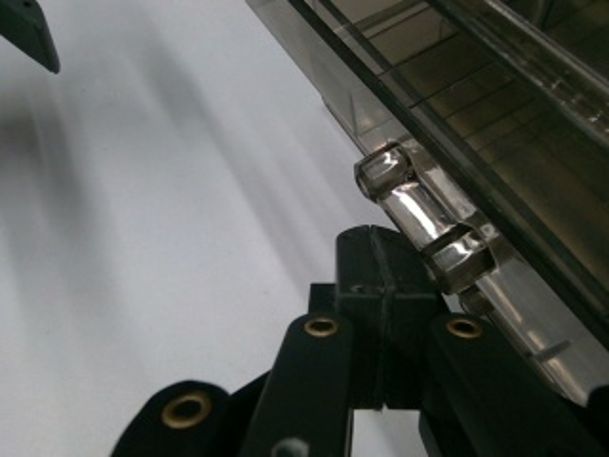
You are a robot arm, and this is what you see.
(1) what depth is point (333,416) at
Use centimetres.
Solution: Looks like 5.0 cm.
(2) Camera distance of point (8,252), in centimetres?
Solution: I'd say 22.2 cm.
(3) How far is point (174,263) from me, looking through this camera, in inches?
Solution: Point (174,263) sits about 7.8 in away.
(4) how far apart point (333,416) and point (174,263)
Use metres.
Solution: Just about 0.162 m.
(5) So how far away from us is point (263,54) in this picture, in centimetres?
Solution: The camera is 25.1 cm from point (263,54).
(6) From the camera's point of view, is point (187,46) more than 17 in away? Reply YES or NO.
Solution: NO
